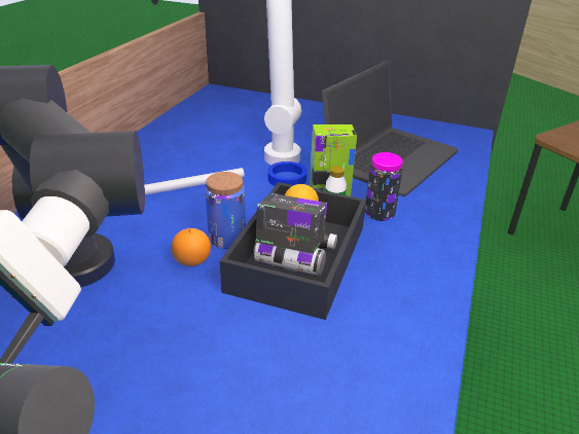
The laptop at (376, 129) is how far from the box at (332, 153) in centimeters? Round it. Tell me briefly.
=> About 37 cm apart.
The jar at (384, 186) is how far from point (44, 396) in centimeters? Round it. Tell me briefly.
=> About 85 cm apart.
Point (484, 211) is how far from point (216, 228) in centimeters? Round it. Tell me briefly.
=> About 176 cm apart.
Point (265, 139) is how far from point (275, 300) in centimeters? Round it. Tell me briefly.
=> About 69 cm apart.
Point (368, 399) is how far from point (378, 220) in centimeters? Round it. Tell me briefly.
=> About 48 cm apart.
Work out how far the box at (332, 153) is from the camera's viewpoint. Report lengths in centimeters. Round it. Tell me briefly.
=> It's 120 cm away.
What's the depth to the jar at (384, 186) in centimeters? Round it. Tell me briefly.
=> Roughly 113 cm from the viewpoint.
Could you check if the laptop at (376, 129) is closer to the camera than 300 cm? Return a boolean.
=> true
